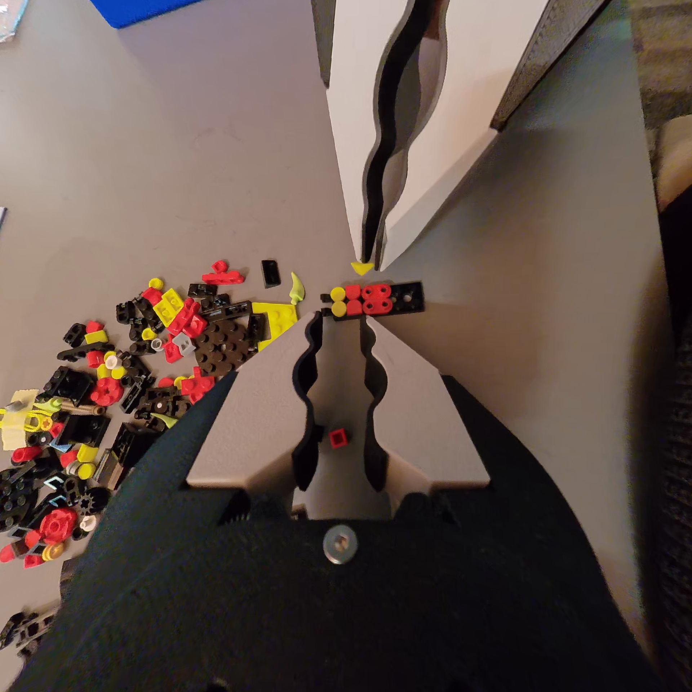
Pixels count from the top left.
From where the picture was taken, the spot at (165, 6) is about 0.229 metres away.
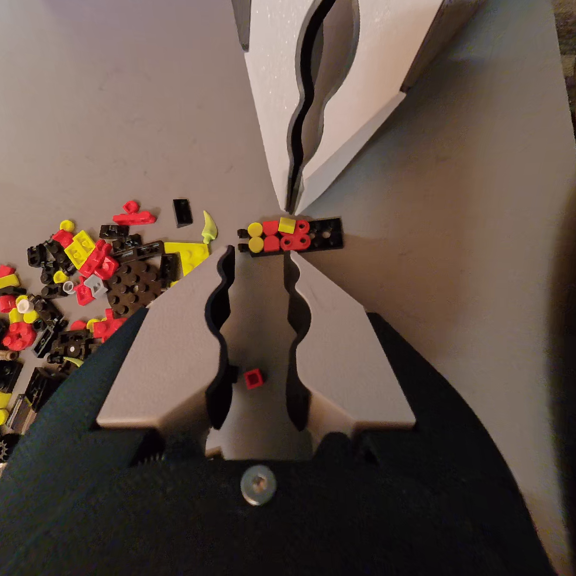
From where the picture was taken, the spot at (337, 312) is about 0.096 metres away.
